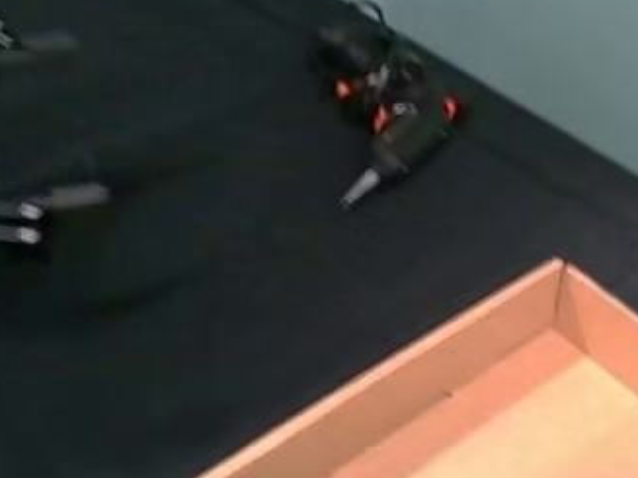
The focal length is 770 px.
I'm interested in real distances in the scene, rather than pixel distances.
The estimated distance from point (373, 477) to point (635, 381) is 12.3 centimeters.
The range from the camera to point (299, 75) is 55.0 centimeters.
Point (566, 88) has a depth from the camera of 85.1 centimeters.
